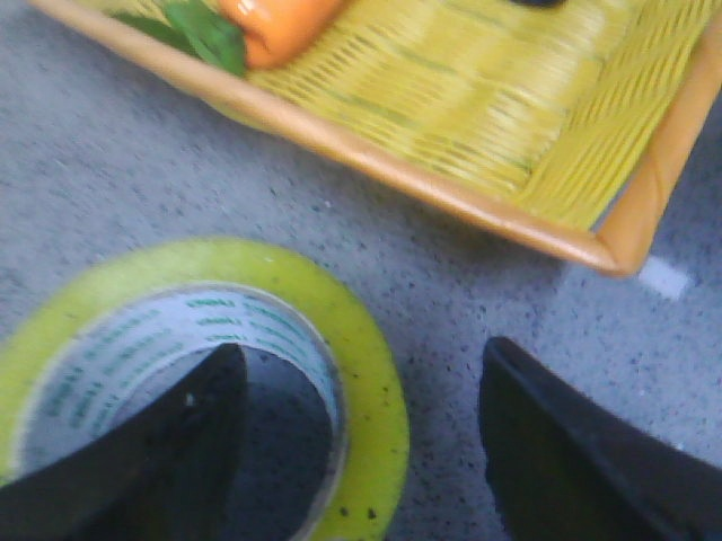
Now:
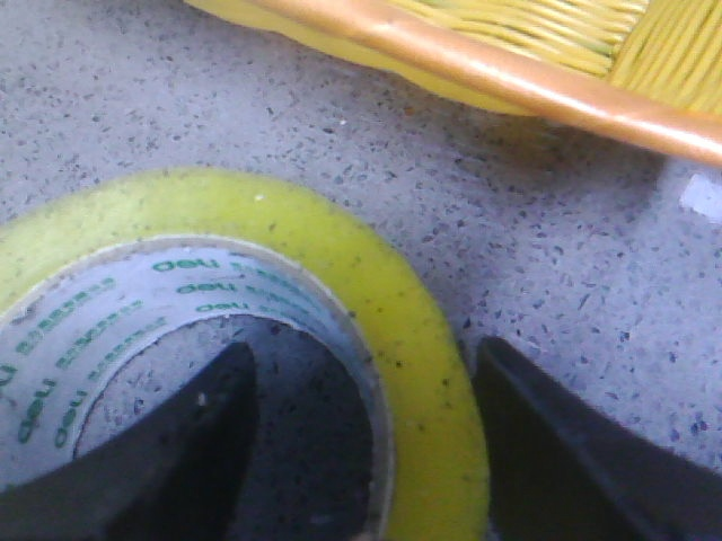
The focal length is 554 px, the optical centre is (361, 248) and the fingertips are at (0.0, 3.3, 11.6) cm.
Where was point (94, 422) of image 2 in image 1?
[118, 422]
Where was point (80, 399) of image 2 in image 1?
[113, 402]
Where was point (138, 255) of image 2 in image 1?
[180, 294]
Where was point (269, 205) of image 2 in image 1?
[273, 265]
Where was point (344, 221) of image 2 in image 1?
[325, 278]
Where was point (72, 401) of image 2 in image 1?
[107, 403]
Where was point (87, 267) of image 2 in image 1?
[144, 301]
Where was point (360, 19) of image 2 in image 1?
[344, 149]
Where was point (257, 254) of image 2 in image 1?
[264, 297]
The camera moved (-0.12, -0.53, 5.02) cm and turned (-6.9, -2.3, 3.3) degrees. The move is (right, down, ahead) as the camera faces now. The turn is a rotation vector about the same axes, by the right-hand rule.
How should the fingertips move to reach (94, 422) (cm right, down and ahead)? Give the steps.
In image 1: (118, 422)
Lens distortion: small
With the camera's turn undone = (118, 422) rotated by (6.9, 2.3, -3.3) degrees = (159, 361)
Shift in x = 159 - 94 = 65 px
Pixels from centre = 159 - 361 = -202 px
Depth = (focal length * move right - pixels from centre * move ahead) / shift = (554 * (-0.12) - (-202) * 5.02) / 65 = (-66.48 - (-1014.04)) / 65 = 947.56 / 65 = 14.6 cm
Right of the camera = (x - centre x) * depth / focal length = (94 - 361) * 14.6 / 554 = -7.0 cm
Down from the camera = (y - centre y) * depth / focal length = (422 - 248) * 14.6 / 554 = 4.6 cm
From the fingertips = (right, down, depth) - fingertips = (-7.0, 4.6, 14.6) - (0.0, 3.3, 11.6) = (-7.0, 1.3, 3.0) cm
Between the fingers? no
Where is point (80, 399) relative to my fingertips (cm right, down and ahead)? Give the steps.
In image 1: (113, 402)
Lens distortion: small
With the camera's turn undone = (113, 402) rotated by (6.9, 2.3, -3.3) degrees = (152, 343)
Shift in x = 152 - 80 = 72 px
Pixels from centre = 152 - 361 = -209 px
Depth = (focal length * move right - pixels from centre * move ahead) / shift = (554 * (-0.12) - (-209) * 5.02) / 72 = (-66.48 - (-1049.18)) / 72 = 982.7 / 72 = 13.6 cm
Right of the camera = (x - centre x) * depth / focal length = (80 - 361) * 13.6 / 554 = -6.9 cm
Down from the camera = (y - centre y) * depth / focal length = (399 - 248) * 13.6 / 554 = 3.7 cm
From the fingertips = (right, down, depth) - fingertips = (-6.9, 3.7, 13.6) - (0.0, 3.3, 11.6) = (-6.9, 0.4, 2.0) cm
Between the fingers? no
